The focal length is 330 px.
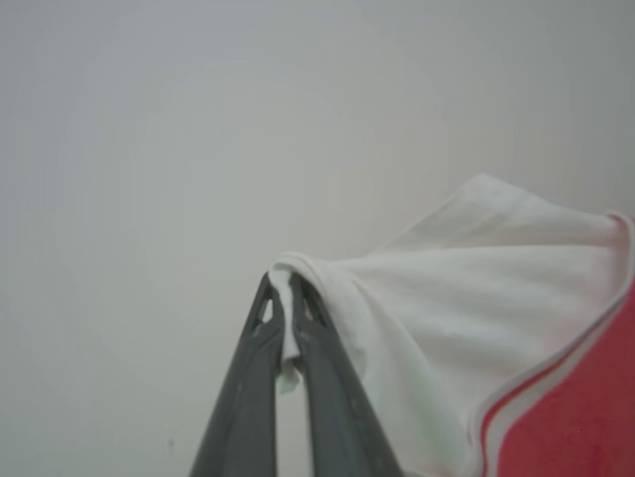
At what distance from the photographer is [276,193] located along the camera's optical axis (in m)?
0.31

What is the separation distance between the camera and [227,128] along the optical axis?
0.29 meters

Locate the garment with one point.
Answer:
(561, 317)

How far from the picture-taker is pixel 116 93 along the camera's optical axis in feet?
0.92

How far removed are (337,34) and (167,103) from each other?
0.17 meters

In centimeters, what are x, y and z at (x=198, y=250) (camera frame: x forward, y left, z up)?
(29.6, 11.2, -1.1)

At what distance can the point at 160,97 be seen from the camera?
28.5cm

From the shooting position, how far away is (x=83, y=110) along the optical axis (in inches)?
10.80

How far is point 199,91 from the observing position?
29.0cm

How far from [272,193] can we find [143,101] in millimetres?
147

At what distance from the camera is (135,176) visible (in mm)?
284

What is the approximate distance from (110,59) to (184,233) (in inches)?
7.03

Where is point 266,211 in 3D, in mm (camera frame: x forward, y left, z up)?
(306, 49, 26)

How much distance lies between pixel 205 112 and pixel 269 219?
11.7 cm

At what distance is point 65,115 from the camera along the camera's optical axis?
0.890 feet
